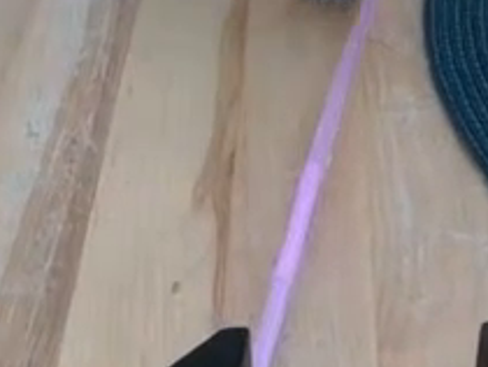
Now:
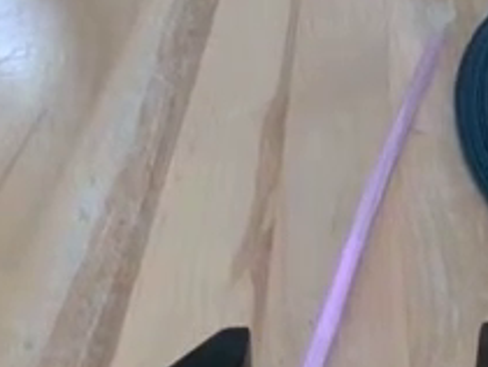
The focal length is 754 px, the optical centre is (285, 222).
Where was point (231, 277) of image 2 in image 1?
[192, 206]
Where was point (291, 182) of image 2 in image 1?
[253, 100]
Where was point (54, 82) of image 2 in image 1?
out of view
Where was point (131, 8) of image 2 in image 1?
out of view
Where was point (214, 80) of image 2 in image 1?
out of view
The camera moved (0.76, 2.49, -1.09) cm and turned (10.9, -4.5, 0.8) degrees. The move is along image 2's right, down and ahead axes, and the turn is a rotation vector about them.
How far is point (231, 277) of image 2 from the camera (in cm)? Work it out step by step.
Match in image 1: (192, 206)
Lens distortion: small
Without the rotation = (192, 206) rotated by (-10.9, 4.5, -0.8) degrees = (252, 351)
Disparity in y = 351 - 277 = 74 px
Pixels from centre = 351 - 222 = 129 px
Depth = (focal length × move down - pixels from centre × move ahead) / disparity = (754 × 2.49 - 129 × (-1.09)) / 74 = (1877.46 - (-140.61)) / 74 = 2018.07 / 74 = 27.3 cm
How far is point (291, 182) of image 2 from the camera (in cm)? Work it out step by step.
Match in image 1: (253, 100)
Lens distortion: small
Without the rotation = (253, 100) rotated by (-10.9, 4.5, -0.8) degrees = (312, 245)
Disparity in y = 245 - 182 = 63 px
Pixels from centre = 245 - 222 = 23 px
Depth = (focal length × move down - pixels from centre × move ahead) / disparity = (754 × 2.49 - 23 × (-1.09)) / 63 = (1877.46 - (-25.07)) / 63 = 1902.53 / 63 = 30.2 cm
